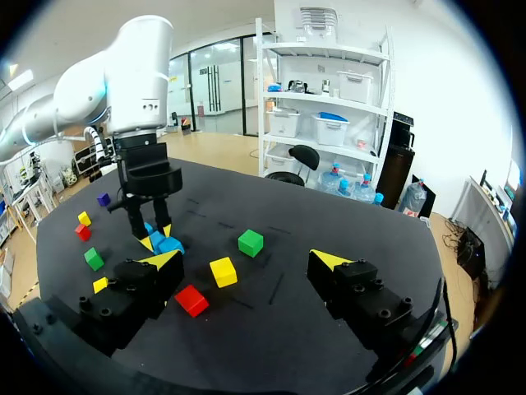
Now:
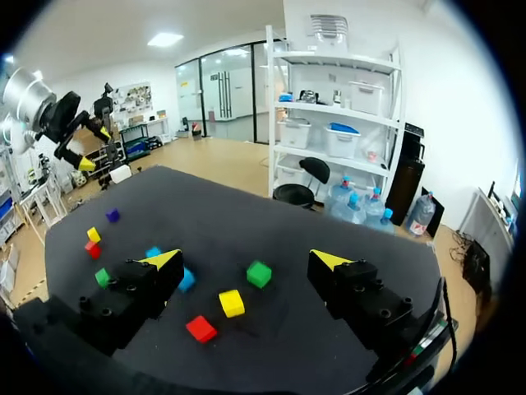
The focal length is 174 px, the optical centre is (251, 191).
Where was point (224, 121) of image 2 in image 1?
[213, 115]
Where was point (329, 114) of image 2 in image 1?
[318, 103]
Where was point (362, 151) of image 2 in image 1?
[352, 139]
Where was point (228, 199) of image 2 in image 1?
[218, 178]
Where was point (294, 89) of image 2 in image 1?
[283, 79]
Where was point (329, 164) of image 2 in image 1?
[318, 151]
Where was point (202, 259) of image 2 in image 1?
[194, 233]
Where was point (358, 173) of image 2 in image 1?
[348, 160]
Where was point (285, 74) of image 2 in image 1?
[274, 67]
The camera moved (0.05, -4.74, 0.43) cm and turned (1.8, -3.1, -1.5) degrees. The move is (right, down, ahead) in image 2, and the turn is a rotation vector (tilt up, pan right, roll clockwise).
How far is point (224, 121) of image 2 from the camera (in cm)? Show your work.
Same point in image 1: (213, 115)
Lens distortion: too large to triangulate
Depth by eye ≈ 371.7 cm
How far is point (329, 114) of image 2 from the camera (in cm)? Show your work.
Same point in image 1: (318, 103)
Lens distortion: too large to triangulate
Depth by eye ≈ 150.0 cm
